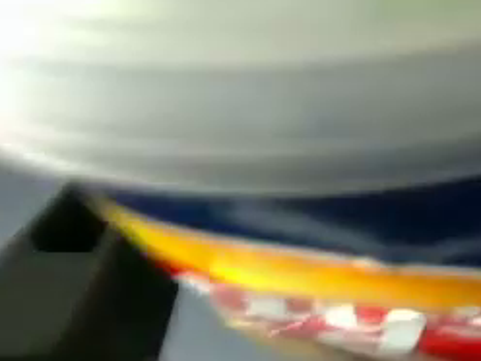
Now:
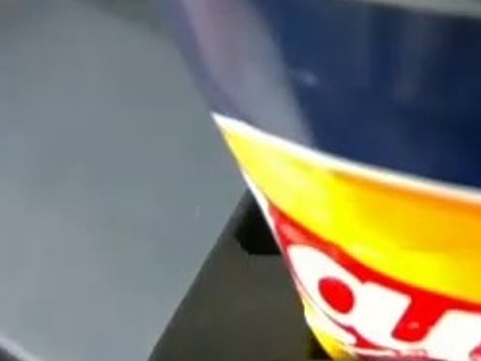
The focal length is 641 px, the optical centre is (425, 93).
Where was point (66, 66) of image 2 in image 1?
[12, 232]
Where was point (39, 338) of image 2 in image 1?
out of view
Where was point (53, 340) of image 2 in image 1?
out of view
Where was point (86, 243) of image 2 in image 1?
out of view
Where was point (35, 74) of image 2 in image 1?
out of view
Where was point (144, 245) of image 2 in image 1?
out of view
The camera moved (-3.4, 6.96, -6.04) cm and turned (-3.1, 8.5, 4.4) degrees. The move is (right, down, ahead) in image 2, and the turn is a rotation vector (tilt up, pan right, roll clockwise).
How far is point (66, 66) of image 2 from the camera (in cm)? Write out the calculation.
In image 1: (12, 232)
Lens distortion: small
With the camera's turn undone = (12, 232) rotated by (3.1, -8.5, -4.4) degrees = (-119, 248)
Shift in x = -119 - 66 = -185 px
Pixels from centre = -119 - 425 = -544 px
Depth = (focal length × move right - pixels from centre × move ahead) / shift = (641 × (-3.4) - (-544) × (-6.04)) / (-185) = (-2179.4 - 3285.76) / (-185) = -5465.16 / (-185) = 29.5 cm
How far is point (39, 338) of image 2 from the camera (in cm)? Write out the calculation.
In image 1: out of view, so can't triangulate
Depth by eye ≈ 22.3 cm
